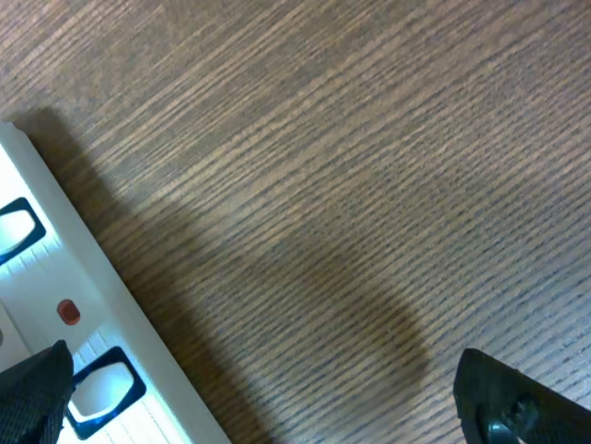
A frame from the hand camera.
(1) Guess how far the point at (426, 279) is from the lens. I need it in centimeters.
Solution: It's 11.5 centimeters away.
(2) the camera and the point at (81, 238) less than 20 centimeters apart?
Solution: yep
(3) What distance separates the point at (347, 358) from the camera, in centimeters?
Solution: Close to 11.6 centimeters.
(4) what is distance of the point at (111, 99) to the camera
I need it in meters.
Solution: Roughly 0.132 meters.
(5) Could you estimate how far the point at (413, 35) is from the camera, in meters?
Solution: Somewhere near 0.120 meters.
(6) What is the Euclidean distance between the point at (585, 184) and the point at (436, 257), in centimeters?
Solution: About 4.2 centimeters.
